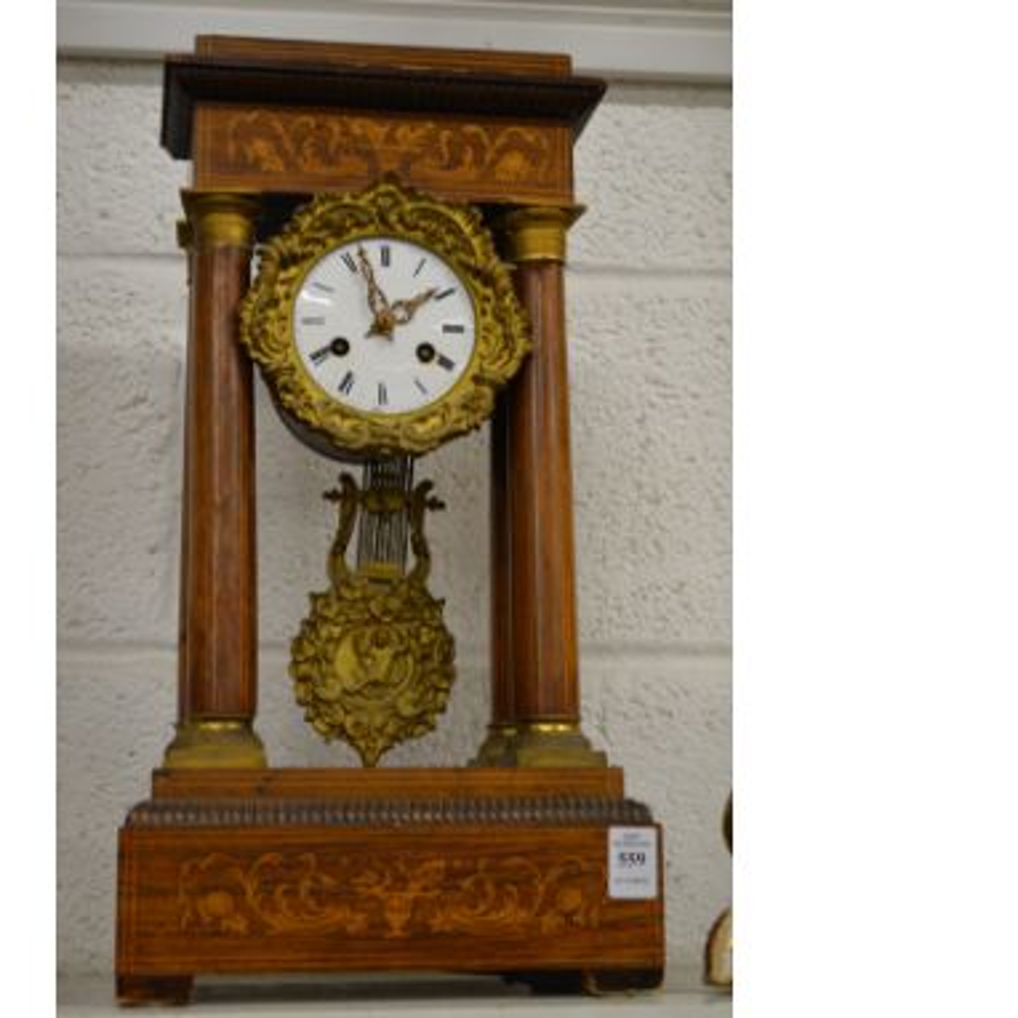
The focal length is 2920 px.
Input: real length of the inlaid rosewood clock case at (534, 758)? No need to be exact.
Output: ~0.5 m
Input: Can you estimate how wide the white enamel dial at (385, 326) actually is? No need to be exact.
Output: ~0.1 m
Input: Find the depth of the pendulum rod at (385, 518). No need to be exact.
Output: ~1.5 m
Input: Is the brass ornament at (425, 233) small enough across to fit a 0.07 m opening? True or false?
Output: False
